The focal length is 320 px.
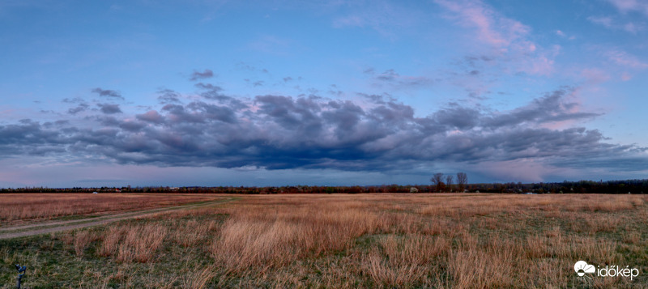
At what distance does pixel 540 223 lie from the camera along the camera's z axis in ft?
63.1

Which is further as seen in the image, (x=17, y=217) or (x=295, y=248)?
(x=17, y=217)

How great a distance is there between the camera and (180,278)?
8.98m

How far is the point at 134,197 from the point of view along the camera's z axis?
70.9 metres

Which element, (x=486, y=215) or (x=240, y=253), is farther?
(x=486, y=215)

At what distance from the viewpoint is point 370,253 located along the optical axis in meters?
11.1

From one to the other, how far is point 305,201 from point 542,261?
1519 inches

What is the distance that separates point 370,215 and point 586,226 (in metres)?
11.5

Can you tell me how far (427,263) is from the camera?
33.2 ft

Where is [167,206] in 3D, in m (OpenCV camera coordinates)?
(-19.92, 7.83, 41.22)

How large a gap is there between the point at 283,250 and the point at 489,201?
104 ft

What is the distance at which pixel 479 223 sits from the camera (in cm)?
1920

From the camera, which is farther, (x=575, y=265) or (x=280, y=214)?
(x=280, y=214)

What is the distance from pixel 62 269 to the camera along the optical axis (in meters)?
9.70

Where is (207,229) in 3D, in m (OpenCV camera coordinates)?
(-6.26, 4.58, 17.45)

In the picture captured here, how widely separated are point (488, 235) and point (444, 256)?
557 cm

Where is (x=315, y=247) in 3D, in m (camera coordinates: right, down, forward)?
(-0.33, 3.97, 12.52)

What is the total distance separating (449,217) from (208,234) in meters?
16.2

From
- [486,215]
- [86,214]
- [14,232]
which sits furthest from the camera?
[86,214]

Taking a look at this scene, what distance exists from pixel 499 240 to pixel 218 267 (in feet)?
35.6

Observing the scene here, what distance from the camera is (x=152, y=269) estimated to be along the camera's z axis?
31.8ft

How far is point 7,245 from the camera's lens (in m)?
12.5

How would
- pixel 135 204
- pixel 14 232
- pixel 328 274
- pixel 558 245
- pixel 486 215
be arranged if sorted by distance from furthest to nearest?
pixel 135 204, pixel 486 215, pixel 14 232, pixel 558 245, pixel 328 274
